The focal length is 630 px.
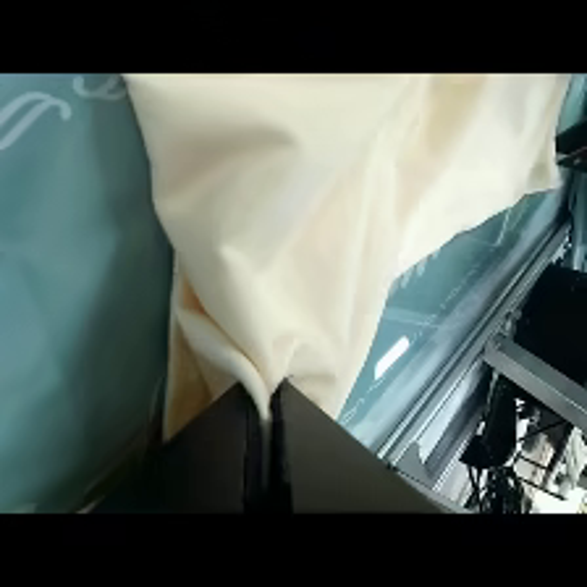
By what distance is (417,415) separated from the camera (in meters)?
0.472

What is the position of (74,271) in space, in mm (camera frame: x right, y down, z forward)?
(-52, -8, 164)

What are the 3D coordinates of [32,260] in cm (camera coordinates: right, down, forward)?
(-5.8, -1.0, 15.2)

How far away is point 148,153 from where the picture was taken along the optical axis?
6.50 inches

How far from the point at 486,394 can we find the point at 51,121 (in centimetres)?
56.2

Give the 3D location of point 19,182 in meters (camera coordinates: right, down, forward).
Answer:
(-0.057, -0.027, 0.142)

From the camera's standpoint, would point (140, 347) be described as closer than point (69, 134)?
No

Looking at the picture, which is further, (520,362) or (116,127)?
(520,362)

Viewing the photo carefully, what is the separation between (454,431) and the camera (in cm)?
57.7

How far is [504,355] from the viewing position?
529 mm

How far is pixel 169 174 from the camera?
165 millimetres

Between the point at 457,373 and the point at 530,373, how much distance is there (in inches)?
2.38

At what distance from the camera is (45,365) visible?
0.168m

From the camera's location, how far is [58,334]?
0.550ft

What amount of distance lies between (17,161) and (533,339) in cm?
51.6

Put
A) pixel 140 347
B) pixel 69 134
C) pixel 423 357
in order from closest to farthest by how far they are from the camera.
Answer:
pixel 69 134 < pixel 140 347 < pixel 423 357

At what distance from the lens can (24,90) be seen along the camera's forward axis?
0.136 m

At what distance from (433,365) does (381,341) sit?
0.384 feet

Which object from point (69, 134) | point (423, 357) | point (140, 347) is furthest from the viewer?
point (423, 357)

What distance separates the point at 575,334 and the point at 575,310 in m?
0.027

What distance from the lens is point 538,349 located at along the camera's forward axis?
1.819 feet

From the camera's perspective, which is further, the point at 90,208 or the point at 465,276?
the point at 465,276

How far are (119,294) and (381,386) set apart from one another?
0.242m
